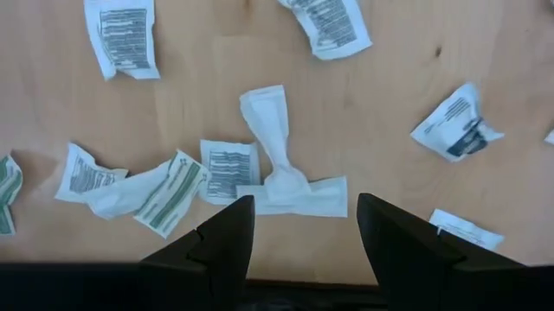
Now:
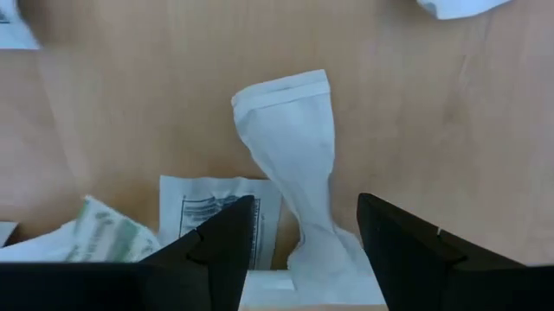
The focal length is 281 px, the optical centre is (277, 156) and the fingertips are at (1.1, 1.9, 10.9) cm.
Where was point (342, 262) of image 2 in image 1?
[295, 186]
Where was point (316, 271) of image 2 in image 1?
[280, 189]
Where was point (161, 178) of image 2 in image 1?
[201, 140]
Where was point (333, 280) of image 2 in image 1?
[290, 195]
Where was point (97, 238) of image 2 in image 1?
[178, 172]
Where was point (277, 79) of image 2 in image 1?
[260, 88]
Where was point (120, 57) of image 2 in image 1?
[192, 79]
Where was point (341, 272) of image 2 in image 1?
[294, 191]
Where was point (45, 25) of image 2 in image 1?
[161, 67]
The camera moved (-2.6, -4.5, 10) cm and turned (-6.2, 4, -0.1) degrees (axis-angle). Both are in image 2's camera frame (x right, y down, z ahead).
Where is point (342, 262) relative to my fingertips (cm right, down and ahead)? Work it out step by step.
Same point in image 1: (295, 186)
Lens distortion: small
Corrected for the turn = (295, 186) rotated by (6.2, -4, 0.1) degrees = (275, 155)
Disparity in y = 155 - 262 = -107 px
Pixels from centre = 155 - 156 = -1 px
Depth = (focal length × move down - pixels from centre × move ahead) / disparity = (281 × (-4.5) - (-1) × 10) / (-107) = (-1264.5 - (-10)) / (-107) = -1254.5 / (-107) = 11.7 cm
Right of the camera = (x - centre x) × depth / focal length = (342 - 277) × 11.7 / 281 = 2.7 cm
Down from the camera = (y - centre y) × depth / focal length = (262 - 156) × 11.7 / 281 = 4.4 cm
From the fingertips = (right, down, depth) - fingertips = (2.7, 4.4, 11.7) - (1.1, 1.9, 10.9) = (1.6, 2.5, 0.8) cm
Between the fingers? no
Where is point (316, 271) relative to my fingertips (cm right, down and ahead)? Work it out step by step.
Same point in image 1: (280, 189)
Lens distortion: small
Corrected for the turn = (280, 189) rotated by (6.2, -4, 0.1) degrees = (260, 158)
Disparity in y = 158 - 271 = -113 px
Pixels from centre = 158 - 156 = 2 px
Depth = (focal length × move down - pixels from centre × move ahead) / disparity = (281 × (-4.5) - 2 × 10) / (-113) = (-1264.5 - 20) / (-113) = -1284.5 / (-113) = 11.4 cm
Right of the camera = (x - centre x) × depth / focal length = (316 - 277) × 11.4 / 281 = 1.6 cm
Down from the camera = (y - centre y) × depth / focal length = (271 - 156) × 11.4 / 281 = 4.7 cm
From the fingertips = (right, down, depth) - fingertips = (1.6, 4.7, 11.4) - (1.1, 1.9, 10.9) = (0.5, 2.8, 0.5) cm
Between the fingers? no
